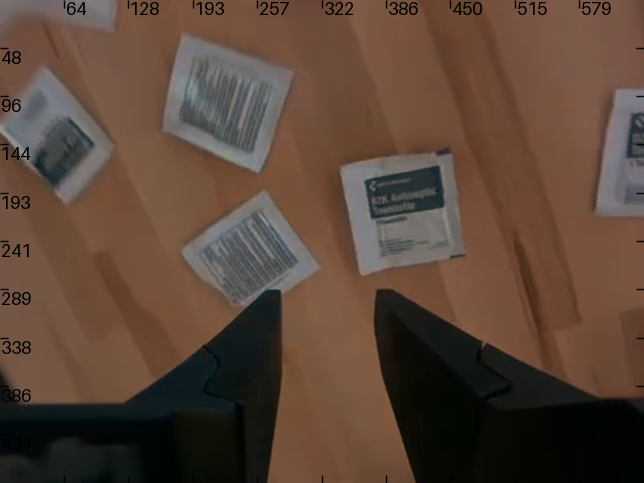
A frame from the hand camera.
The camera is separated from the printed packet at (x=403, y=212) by 8.6 inches.
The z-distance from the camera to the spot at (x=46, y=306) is 9.9 inches.
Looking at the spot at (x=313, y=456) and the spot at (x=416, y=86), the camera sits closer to the spot at (x=416, y=86).
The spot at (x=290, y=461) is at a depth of 10.4 inches.
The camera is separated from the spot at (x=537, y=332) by 9.0 inches.
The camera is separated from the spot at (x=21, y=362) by 10.4 inches.
